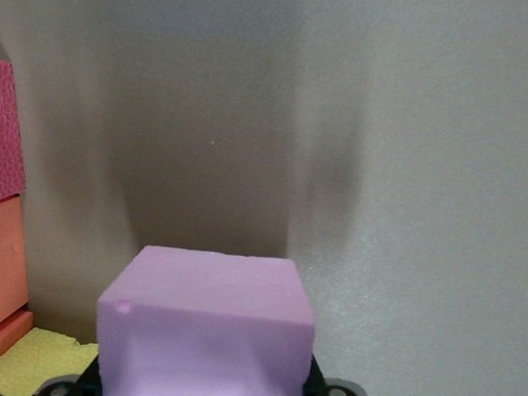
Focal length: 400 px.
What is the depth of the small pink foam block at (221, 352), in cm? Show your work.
Physical size ~ 6.0 cm
Opposite edges: (100, 352), (312, 352)
Size in pixels = 312 - 100 = 212 px
Distance = focal length * physical size / size in pixels = 400 * 6.0 / 212 = 11.3 cm
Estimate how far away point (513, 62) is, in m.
0.15
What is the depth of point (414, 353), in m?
0.19
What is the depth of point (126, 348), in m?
0.11
